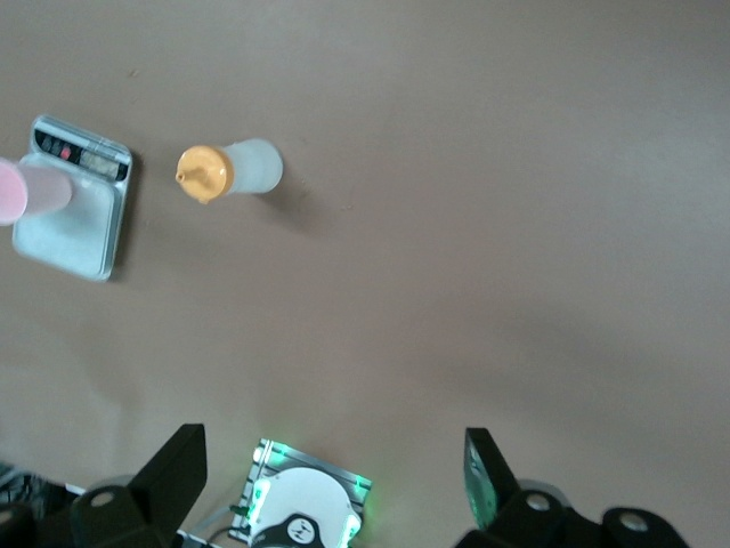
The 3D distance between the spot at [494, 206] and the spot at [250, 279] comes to 35.6 cm.
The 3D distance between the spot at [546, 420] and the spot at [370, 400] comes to 26.2 cm.
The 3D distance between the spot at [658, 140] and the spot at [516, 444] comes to 45.7 cm.
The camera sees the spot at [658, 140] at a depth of 52.4 cm.
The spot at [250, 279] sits 64.5 cm from the camera.
